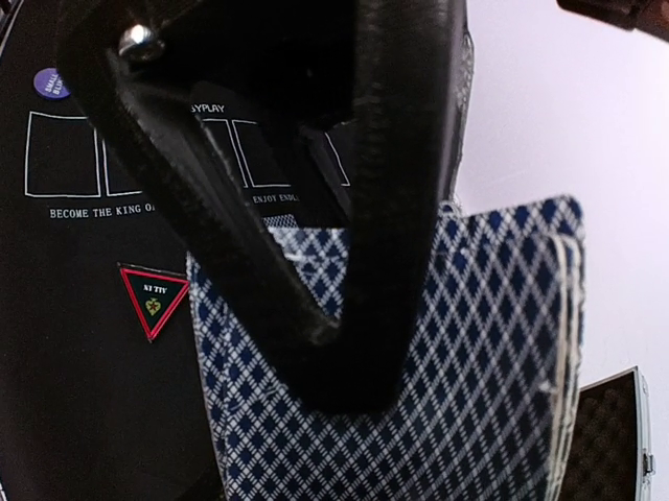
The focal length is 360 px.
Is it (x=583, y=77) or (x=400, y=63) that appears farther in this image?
(x=583, y=77)

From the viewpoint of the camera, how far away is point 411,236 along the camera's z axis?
4.8cm

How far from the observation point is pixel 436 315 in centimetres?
5.6

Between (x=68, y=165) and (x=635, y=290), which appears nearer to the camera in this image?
(x=68, y=165)

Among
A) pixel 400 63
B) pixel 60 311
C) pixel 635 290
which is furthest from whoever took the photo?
pixel 635 290

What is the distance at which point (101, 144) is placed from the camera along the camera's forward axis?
10.88 inches

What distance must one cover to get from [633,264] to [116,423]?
2.205 feet

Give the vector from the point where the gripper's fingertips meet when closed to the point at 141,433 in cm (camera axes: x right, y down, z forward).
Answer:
(-14.2, 8.1, 11.4)

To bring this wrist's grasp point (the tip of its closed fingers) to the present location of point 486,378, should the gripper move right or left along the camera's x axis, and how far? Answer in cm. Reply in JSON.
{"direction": "right", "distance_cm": 2.5}

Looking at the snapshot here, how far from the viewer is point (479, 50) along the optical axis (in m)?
0.58

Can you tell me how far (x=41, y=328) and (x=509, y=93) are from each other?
2.375ft

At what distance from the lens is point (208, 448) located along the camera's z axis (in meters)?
0.23

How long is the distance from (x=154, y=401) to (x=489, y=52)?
0.73 m

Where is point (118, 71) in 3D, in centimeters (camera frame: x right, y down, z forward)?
(-3.7, -3.0, 4.7)

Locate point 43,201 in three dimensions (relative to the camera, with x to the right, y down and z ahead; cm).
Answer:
(-23.7, -3.8, 21.8)

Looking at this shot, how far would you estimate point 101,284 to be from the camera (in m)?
0.23

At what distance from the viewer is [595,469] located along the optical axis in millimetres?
193

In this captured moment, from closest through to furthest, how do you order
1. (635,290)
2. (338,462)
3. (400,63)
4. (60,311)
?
(400,63) < (338,462) < (60,311) < (635,290)

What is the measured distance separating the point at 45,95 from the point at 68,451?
0.32 metres

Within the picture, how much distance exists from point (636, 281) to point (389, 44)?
0.61 meters

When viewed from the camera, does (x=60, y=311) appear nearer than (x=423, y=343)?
No

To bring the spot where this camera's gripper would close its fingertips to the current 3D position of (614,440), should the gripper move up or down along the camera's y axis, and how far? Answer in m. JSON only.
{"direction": "down", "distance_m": 0.103}

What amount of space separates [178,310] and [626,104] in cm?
66.8

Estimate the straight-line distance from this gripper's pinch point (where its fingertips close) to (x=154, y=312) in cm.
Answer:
21.6

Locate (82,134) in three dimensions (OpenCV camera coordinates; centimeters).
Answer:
(-24.0, -10.8, 26.5)

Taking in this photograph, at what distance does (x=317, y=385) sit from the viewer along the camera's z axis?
0.201 feet

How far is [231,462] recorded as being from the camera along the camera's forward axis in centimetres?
6.5
